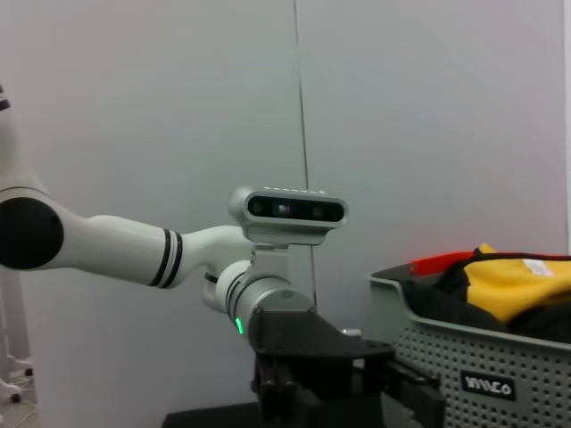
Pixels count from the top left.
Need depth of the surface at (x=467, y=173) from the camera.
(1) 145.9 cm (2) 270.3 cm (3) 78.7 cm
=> (3) 78.7 cm
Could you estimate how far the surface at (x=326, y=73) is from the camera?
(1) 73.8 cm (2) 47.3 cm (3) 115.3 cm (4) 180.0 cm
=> (1) 73.8 cm
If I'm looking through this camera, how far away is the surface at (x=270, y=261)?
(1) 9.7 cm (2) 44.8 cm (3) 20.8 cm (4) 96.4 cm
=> (2) 44.8 cm
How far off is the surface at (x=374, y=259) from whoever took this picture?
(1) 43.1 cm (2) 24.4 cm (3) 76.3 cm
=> (3) 76.3 cm
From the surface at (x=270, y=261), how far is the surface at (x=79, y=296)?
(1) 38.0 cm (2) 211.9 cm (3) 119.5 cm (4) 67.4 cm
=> (1) 38.0 cm
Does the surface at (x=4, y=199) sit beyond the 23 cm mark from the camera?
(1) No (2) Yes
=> (2) Yes
